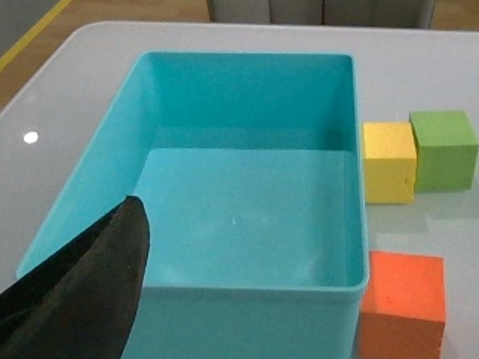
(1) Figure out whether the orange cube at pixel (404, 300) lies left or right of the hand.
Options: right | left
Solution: right
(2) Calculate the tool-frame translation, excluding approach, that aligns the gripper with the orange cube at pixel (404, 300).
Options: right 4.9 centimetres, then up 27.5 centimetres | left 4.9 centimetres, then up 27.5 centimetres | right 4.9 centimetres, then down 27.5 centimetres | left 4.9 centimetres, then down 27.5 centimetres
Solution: right 4.9 centimetres, then down 27.5 centimetres
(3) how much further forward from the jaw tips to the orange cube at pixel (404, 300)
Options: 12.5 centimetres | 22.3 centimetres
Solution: 22.3 centimetres
